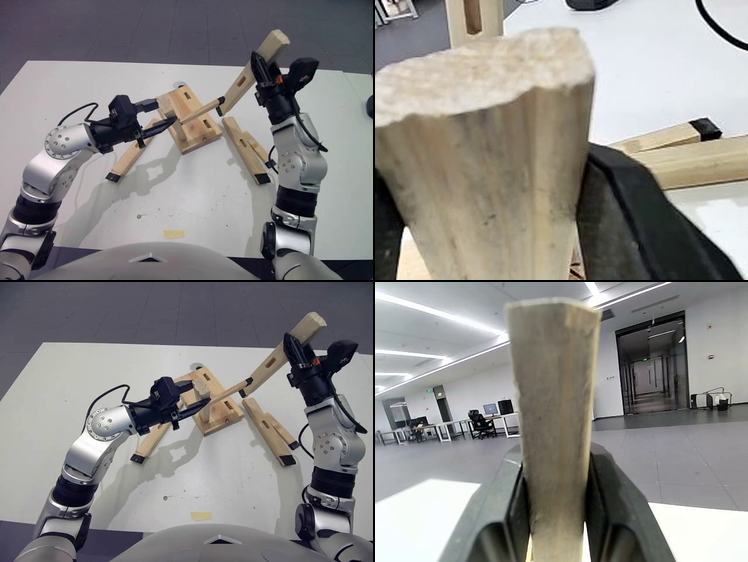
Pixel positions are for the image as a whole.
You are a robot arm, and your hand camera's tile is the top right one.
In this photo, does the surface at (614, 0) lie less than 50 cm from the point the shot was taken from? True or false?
false
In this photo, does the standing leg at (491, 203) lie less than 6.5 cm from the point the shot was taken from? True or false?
false
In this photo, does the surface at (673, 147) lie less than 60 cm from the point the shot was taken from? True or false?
true
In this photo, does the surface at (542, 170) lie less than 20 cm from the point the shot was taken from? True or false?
true
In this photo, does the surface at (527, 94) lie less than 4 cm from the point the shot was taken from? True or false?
false
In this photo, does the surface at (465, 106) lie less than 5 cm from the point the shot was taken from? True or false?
false
